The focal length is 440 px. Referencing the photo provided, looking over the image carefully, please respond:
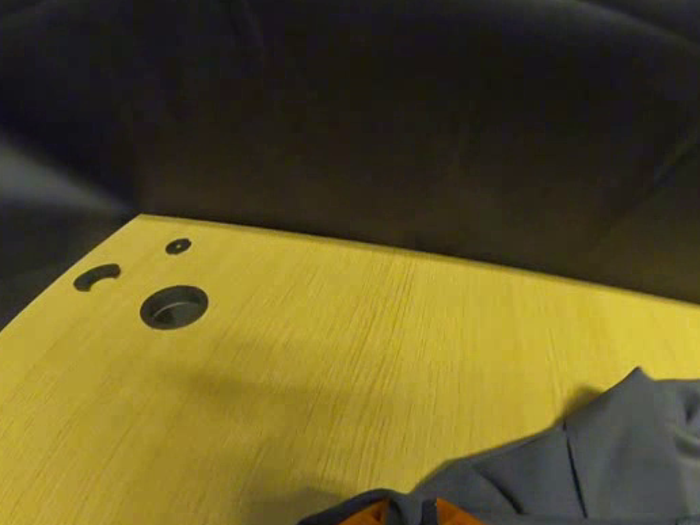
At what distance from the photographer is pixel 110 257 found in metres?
0.38

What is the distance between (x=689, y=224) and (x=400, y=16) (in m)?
0.27

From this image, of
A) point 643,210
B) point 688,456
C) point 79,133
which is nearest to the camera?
point 688,456

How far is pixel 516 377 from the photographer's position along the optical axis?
26.0 cm

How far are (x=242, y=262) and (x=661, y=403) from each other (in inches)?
13.38

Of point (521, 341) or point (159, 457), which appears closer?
point (159, 457)

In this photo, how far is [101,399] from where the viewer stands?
233mm

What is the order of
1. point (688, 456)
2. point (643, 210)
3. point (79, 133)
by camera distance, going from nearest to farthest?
point (688, 456) < point (643, 210) < point (79, 133)

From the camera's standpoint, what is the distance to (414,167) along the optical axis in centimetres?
30.6

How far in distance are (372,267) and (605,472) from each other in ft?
0.81

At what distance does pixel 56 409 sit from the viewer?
8.83 inches

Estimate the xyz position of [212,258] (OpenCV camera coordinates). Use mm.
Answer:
(-121, -7, 367)

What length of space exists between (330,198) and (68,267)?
0.29 metres

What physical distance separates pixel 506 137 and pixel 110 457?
328mm

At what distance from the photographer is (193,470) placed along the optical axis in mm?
193

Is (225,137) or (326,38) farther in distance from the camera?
(225,137)

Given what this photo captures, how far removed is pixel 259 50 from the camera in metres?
0.26

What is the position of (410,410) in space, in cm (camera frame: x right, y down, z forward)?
(3.4, 9.8, 23.7)

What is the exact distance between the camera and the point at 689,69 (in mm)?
178

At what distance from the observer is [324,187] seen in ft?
1.13

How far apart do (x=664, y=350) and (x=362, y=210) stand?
285 millimetres

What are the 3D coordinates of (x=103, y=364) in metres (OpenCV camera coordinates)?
(-0.174, 0.072, 0.260)

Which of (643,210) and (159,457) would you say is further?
(643,210)
